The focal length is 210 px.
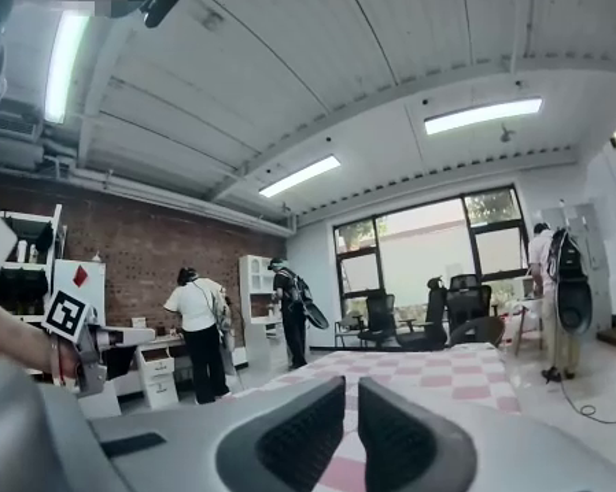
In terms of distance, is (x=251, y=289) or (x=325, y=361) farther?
(x=251, y=289)

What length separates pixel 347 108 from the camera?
2.01 metres

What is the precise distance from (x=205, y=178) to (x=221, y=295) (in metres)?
1.93

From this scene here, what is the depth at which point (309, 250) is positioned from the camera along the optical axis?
15.280 feet

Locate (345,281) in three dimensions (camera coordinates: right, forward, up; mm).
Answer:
(782, 4319, -762)

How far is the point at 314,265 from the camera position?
4506 mm

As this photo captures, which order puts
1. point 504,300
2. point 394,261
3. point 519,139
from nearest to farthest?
point 519,139 < point 504,300 < point 394,261

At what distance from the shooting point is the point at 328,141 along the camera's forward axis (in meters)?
2.60

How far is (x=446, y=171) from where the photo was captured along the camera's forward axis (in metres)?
2.99

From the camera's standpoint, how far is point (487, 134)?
205.1cm

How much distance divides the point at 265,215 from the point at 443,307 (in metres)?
4.00

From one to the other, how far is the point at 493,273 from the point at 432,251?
114.7 centimetres

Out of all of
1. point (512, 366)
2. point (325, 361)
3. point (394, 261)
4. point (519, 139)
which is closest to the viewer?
point (325, 361)

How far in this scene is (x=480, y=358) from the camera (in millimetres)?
472

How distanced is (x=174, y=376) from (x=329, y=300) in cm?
298.9

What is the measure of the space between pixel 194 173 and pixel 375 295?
3466 millimetres

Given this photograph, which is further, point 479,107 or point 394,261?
point 394,261

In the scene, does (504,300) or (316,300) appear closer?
(504,300)

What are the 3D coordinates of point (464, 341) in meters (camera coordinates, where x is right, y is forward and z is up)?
(1.488, 1.482, -0.915)

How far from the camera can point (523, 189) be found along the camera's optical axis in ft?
7.41

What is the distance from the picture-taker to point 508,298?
2.31m

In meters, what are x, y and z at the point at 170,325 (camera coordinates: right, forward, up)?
(-2.015, 2.685, -1.056)

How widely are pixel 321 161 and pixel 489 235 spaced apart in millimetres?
3024
